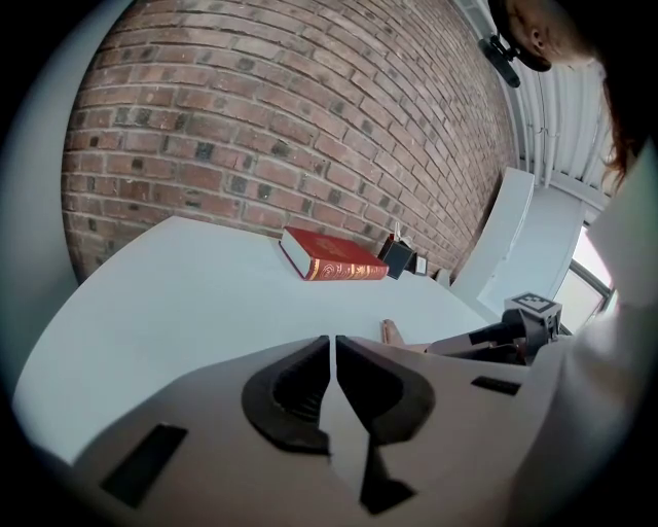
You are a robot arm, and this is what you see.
[request] Find the brick wall. Give the pixel, then the depth in cm.
[reply] <288, 124>, 28.8 centimeters
